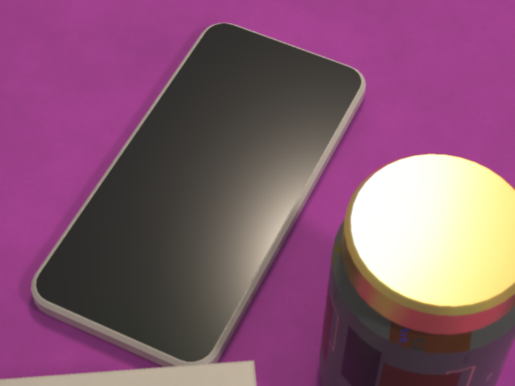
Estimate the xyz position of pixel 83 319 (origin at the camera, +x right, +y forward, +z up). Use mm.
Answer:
(-63, 421, -46)

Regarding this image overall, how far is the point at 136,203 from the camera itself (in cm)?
45.0

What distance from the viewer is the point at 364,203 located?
34.6 centimetres

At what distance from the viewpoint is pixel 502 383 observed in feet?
1.368

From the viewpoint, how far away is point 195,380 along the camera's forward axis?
346 millimetres

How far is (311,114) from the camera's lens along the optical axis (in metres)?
0.477

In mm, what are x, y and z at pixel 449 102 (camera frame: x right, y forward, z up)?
(81, 492, 38)

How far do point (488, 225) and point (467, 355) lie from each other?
0.039m

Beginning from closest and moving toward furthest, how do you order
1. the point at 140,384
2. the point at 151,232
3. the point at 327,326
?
the point at 140,384
the point at 327,326
the point at 151,232

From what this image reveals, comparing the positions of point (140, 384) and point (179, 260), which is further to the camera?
point (179, 260)

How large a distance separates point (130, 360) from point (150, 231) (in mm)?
51

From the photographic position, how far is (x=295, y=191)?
1.491 feet

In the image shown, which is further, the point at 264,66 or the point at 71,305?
the point at 264,66

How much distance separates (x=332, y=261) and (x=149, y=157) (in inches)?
5.09

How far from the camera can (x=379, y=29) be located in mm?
516

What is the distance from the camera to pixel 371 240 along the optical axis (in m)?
0.339

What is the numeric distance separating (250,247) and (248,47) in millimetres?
101
